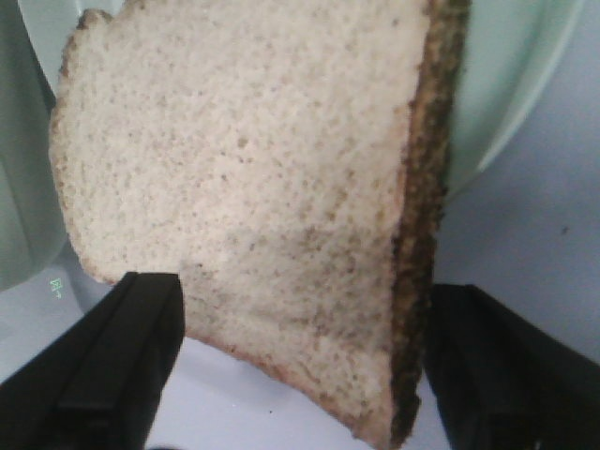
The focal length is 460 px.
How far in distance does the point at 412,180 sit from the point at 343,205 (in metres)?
0.017

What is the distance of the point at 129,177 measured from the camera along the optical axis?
0.485ft

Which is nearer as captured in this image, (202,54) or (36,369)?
(36,369)

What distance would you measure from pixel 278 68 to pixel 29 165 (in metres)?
0.128

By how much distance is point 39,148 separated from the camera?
18.7 cm

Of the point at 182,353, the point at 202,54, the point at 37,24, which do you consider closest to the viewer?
the point at 202,54

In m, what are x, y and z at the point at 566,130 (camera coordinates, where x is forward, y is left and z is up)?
(0.100, -0.057, 0.016)

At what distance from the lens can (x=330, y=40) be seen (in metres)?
0.099

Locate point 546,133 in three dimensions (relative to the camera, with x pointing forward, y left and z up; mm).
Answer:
(103, -54, 16)

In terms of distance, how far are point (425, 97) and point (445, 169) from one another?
0.058ft

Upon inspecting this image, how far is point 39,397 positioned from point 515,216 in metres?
0.104

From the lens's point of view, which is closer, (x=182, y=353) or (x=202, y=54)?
(x=202, y=54)

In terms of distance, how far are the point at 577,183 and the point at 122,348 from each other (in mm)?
99

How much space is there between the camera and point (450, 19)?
0.294ft

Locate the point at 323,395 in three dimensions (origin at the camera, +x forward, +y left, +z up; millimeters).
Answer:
(109, -5, -45)

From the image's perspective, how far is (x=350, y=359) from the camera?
0.102 meters

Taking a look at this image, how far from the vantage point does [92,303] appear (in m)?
0.271

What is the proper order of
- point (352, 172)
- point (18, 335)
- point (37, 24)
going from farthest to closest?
point (18, 335)
point (37, 24)
point (352, 172)

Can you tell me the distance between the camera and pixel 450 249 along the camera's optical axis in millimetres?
125

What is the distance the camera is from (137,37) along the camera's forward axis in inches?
5.39

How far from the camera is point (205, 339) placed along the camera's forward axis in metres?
0.133

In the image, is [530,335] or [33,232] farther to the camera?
[33,232]
